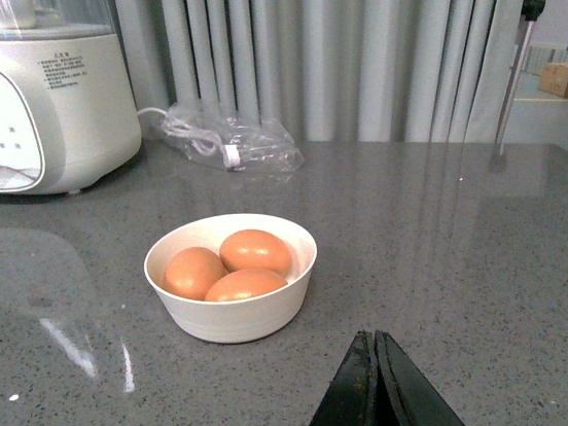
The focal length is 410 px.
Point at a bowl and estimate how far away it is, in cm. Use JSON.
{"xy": [239, 321], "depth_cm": 25.2}
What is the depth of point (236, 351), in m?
0.270
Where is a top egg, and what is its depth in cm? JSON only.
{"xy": [248, 249], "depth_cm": 30.9}
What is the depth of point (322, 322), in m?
0.296
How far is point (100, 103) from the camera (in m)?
0.461
